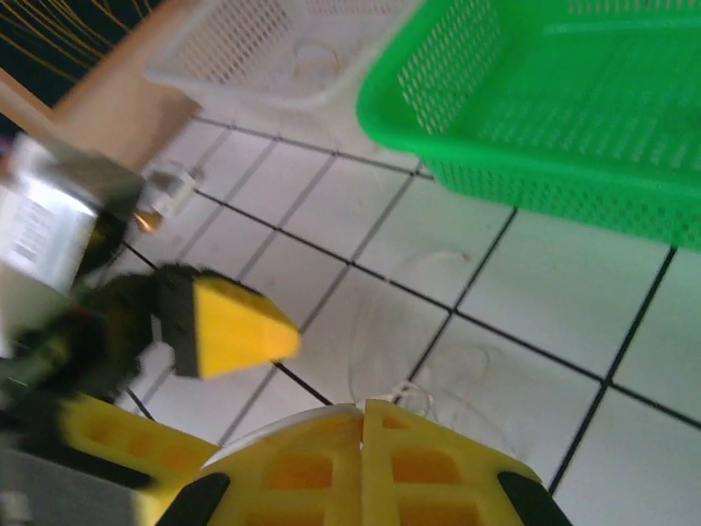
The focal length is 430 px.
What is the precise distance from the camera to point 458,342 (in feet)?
0.939

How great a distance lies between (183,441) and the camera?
0.446 feet

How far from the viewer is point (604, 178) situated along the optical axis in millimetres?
194

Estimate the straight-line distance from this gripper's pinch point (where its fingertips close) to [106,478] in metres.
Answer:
0.074

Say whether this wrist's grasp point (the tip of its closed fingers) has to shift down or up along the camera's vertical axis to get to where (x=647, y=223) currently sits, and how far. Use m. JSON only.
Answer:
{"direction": "up", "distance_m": 0.059}

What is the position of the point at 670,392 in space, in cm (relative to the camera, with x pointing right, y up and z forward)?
(16.7, -6.5, 22.3)

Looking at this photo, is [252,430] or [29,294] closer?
[29,294]

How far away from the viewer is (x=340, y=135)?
0.383 metres

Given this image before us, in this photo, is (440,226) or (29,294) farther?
(440,226)

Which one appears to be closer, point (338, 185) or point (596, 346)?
point (596, 346)

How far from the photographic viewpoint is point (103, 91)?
60.6cm

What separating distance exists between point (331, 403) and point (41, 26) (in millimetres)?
596

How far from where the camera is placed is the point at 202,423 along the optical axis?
0.340m

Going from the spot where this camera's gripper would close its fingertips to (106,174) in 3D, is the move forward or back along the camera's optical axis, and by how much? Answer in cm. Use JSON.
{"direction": "forward", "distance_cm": 6.2}

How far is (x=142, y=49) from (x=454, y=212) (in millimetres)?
549

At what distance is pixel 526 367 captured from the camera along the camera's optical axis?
0.260 metres

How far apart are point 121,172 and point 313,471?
0.141 metres

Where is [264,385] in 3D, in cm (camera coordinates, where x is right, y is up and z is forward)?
(-6.6, -9.1, 33.4)

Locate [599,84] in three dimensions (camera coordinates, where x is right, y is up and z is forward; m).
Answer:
(0.198, 0.145, 0.340)

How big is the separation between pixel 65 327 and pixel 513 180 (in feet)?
0.811

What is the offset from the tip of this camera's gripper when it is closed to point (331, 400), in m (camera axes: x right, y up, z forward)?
(-0.015, -0.059, 0.210)

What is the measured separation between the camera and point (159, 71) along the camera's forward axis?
49.7 centimetres

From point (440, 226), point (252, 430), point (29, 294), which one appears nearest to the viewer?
point (29, 294)

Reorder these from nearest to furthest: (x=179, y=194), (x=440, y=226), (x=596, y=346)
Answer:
(x=596, y=346) → (x=440, y=226) → (x=179, y=194)

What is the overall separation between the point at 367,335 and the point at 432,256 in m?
0.077

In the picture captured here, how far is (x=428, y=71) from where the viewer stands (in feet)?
1.119
